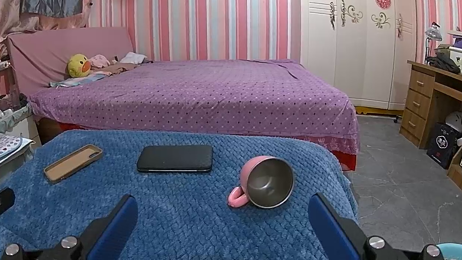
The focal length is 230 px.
Input: What is the maximum extent of the dark phone?
Options: 12 in | 6 in | 9 in | 18 in
Output: 6 in
Input: Checking: how far is the pink mug from my camera right now?
Options: 29 in | 14 in
Output: 14 in
Input: How far apart are the dark phone at x=191, y=158 and the pink mug at x=267, y=178 in real space, point to point?
Options: 7 in | 13 in
Output: 7 in
